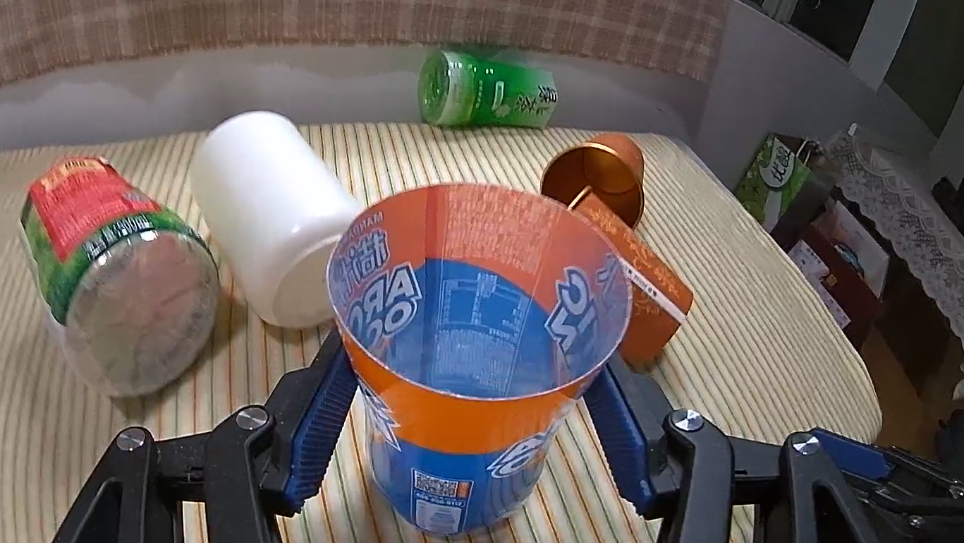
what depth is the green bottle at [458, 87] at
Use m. 0.337 m.
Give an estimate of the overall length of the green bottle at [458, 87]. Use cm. About 12.5 cm.
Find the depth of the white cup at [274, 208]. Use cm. Estimated at 16.6 cm.
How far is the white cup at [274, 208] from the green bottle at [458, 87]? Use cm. Approximately 21.2 cm.
